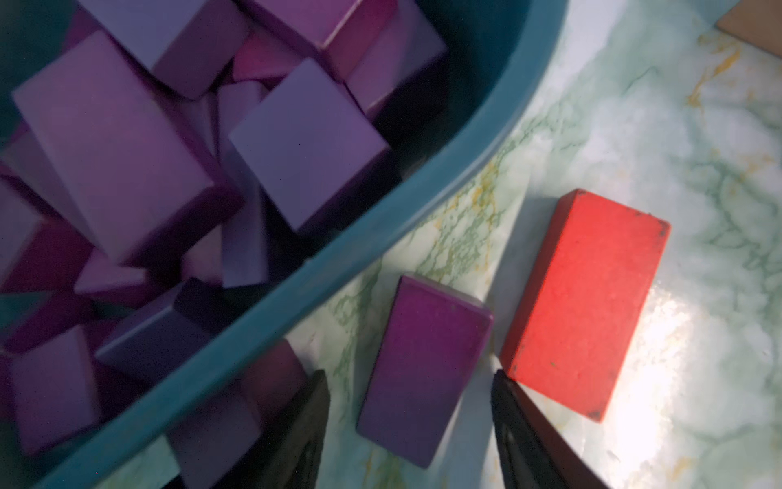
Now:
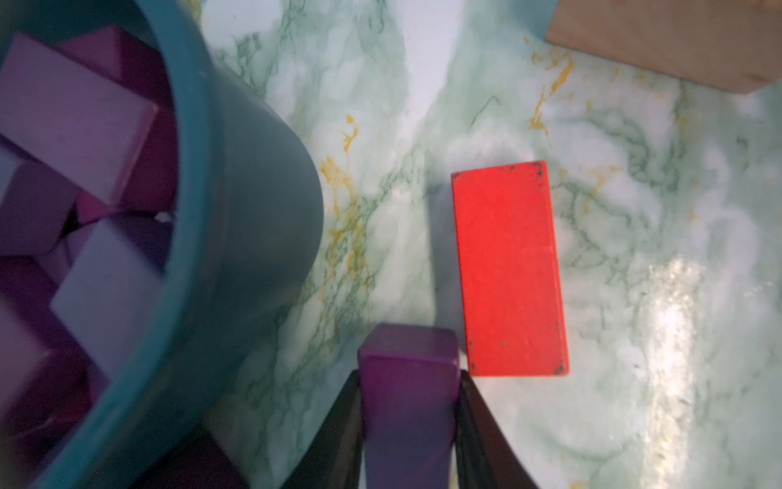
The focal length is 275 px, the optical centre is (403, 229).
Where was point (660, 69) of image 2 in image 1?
out of view
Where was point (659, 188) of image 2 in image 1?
out of view
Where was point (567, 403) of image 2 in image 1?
[684, 378]
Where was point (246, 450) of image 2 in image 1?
[325, 364]
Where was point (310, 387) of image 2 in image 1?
hidden
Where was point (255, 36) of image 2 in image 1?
out of view
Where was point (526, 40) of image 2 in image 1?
[695, 22]
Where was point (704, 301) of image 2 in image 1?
out of view
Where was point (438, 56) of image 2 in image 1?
[602, 19]
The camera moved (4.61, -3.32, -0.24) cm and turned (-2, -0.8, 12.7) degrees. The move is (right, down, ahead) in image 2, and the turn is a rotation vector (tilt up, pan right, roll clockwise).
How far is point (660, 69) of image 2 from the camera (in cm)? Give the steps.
Same point in image 1: out of view, so can't triangulate
Depth by eye ≈ 8.9 cm
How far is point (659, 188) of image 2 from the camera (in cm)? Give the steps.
Same point in image 1: out of view, so can't triangulate
Depth by eye ≈ 8.9 cm
